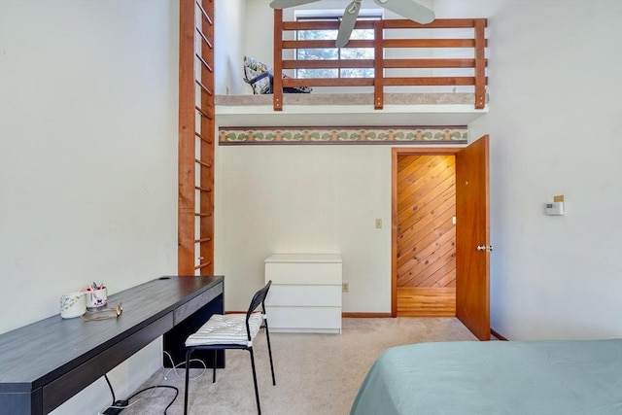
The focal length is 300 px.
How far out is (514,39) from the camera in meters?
2.53

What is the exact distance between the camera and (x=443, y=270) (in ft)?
15.6

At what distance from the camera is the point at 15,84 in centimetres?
120

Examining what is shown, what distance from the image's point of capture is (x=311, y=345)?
277 cm

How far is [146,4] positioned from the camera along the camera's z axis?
208cm

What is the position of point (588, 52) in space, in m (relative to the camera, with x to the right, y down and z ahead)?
(1.66, -0.92, 1.82)

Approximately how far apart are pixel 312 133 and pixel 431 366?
278 centimetres

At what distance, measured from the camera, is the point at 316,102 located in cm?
293

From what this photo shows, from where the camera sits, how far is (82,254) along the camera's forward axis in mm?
1568

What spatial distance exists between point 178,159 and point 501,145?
9.30ft

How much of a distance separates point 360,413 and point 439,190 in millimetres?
3998

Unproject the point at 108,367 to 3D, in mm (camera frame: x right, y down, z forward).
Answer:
(-730, 578, 1095)

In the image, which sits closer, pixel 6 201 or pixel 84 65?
pixel 6 201

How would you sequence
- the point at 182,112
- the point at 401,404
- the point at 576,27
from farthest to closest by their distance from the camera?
the point at 182,112 → the point at 576,27 → the point at 401,404

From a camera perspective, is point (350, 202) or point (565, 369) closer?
point (565, 369)

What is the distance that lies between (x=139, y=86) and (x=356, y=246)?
99.5 inches

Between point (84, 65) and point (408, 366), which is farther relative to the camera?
point (84, 65)

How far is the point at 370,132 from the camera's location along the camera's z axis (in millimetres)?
3471

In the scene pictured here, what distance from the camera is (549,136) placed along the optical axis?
7.10ft

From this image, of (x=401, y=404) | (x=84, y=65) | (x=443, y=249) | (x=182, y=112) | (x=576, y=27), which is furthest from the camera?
(x=443, y=249)

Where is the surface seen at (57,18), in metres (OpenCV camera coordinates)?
(-1.17, -0.87, 1.40)

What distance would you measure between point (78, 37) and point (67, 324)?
54.0 inches

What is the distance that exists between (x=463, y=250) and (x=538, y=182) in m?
1.14
